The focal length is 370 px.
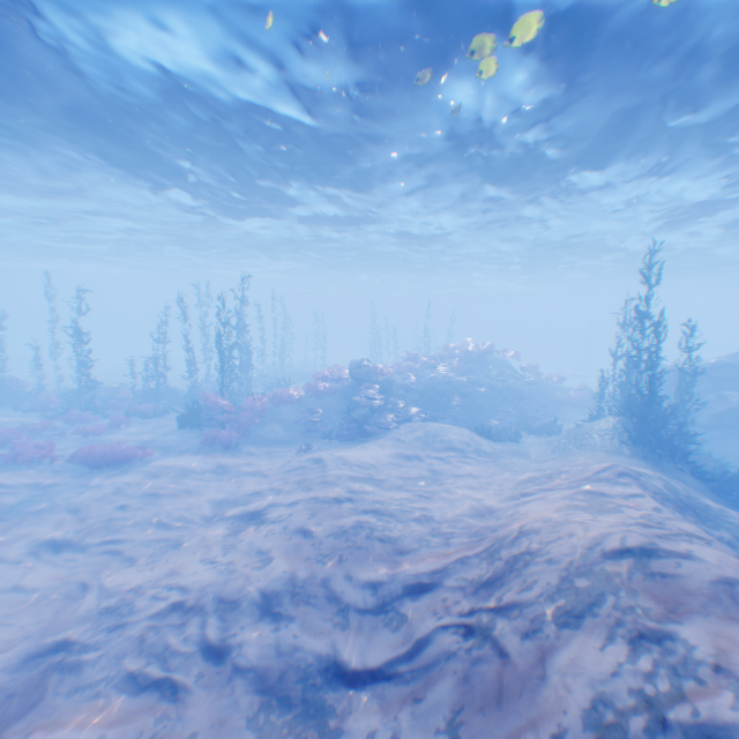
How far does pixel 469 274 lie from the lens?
49.4m

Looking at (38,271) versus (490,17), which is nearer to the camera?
(490,17)

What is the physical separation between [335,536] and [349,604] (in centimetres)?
170

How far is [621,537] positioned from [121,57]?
1547 cm

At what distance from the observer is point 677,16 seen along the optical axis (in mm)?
8234

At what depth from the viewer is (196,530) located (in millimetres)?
9539

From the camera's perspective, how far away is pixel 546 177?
17141 mm

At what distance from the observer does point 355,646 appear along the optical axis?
5477 millimetres

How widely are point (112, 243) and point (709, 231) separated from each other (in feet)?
161

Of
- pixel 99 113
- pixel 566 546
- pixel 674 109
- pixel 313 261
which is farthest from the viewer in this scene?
pixel 313 261

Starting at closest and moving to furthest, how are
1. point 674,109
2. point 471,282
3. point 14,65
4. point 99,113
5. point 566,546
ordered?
point 566,546 < point 14,65 < point 674,109 < point 99,113 < point 471,282

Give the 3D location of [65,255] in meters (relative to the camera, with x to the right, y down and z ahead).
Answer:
(-36.21, -13.53, 43.97)

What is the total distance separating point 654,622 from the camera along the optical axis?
3600 mm

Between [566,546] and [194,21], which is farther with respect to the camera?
[194,21]

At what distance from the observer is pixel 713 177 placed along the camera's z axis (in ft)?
54.4

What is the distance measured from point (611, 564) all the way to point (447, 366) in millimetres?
18941

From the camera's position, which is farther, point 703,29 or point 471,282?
point 471,282

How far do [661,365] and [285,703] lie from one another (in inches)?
1021

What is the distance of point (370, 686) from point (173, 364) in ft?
158

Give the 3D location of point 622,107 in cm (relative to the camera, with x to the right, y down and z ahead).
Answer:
(799, -824, 1165)

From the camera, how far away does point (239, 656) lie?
17.9 ft

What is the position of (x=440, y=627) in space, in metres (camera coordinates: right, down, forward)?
(0.98, 3.57, 5.11)

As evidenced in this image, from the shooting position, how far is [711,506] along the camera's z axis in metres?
8.19
